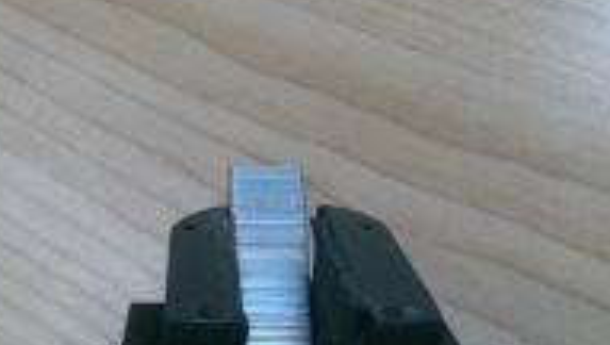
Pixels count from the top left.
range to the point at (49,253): 11.7 centimeters
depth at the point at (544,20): 15.4 centimeters
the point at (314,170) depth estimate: 13.0 centimeters
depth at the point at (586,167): 13.3 centimeters
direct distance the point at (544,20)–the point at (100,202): 9.8 centimeters
